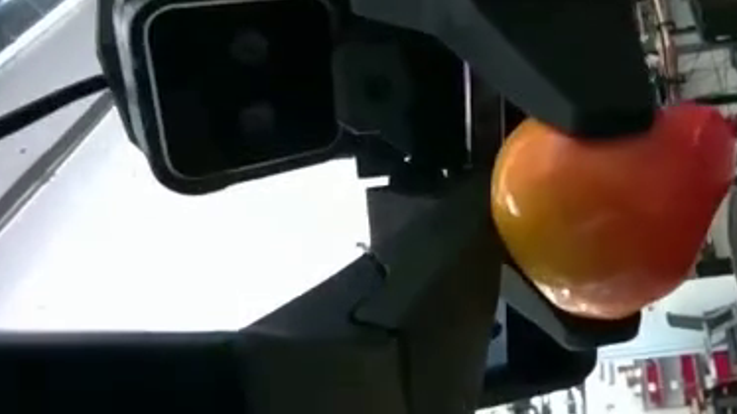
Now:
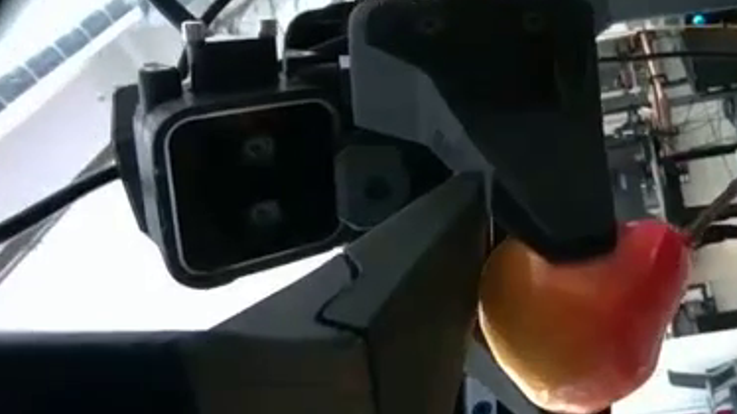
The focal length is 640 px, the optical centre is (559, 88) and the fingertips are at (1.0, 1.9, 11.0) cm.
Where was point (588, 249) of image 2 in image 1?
[619, 126]
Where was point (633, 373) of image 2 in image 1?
[666, 272]
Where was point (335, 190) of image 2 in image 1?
[333, 92]
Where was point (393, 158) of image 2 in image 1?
[394, 58]
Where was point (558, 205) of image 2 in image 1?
[583, 83]
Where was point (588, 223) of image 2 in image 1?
[618, 100]
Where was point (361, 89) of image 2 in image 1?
out of view
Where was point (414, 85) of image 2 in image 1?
out of view
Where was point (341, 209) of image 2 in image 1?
[340, 113]
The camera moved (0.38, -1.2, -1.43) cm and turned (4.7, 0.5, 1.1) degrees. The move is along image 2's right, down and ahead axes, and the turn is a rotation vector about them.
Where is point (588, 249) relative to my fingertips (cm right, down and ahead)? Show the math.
Same point in image 1: (619, 126)
Lens distortion: small
With the camera's turn undone = (619, 126) rotated by (-4.7, -0.5, -1.1) degrees = (615, 178)
Shift in y = 178 - 249 = -71 px
Pixels from centre = 178 - 88 = 90 px
Depth = (focal length * move down - pixels from centre * move ahead) / shift = (640 * (-1.2) - 90 * (-1.43)) / (-71) = (-768 - (-128.7)) / (-71) = -639.3 / (-71) = 9.0 cm
Right of the camera = (x - centre x) * depth / focal length = (588 - 559) * 9.0 / 640 = 0.4 cm
Down from the camera = (y - centre y) * depth / focal length = (249 - 88) * 9.0 / 640 = 2.3 cm
From the fingertips = (right, down, depth) - fingertips = (0.4, 2.3, 9.0) - (1.0, 1.9, 11.0) = (-0.6, 0.4, -2.0) cm
Between the fingers? yes
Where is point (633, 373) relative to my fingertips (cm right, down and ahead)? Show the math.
Same point in image 1: (666, 272)
Lens distortion: small
With the camera's turn undone = (666, 272) rotated by (-4.7, -0.5, -1.1) degrees = (667, 328)
Shift in y = 328 - 373 = -45 px
Pixels from centre = 328 - 88 = 240 px
Depth = (focal length * move down - pixels from centre * move ahead) / shift = (640 * (-1.2) - 240 * (-1.43)) / (-45) = (-768 - (-343.2)) / (-45) = -424.8 / (-45) = 9.4 cm
Right of the camera = (x - centre x) * depth / focal length = (633 - 559) * 9.4 / 640 = 1.1 cm
Down from the camera = (y - centre y) * depth / focal length = (373 - 88) * 9.4 / 640 = 4.2 cm
From the fingertips = (right, down, depth) - fingertips = (1.1, 4.2, 9.4) - (1.0, 1.9, 11.0) = (0.1, 2.3, -1.6) cm
Between the fingers? maybe
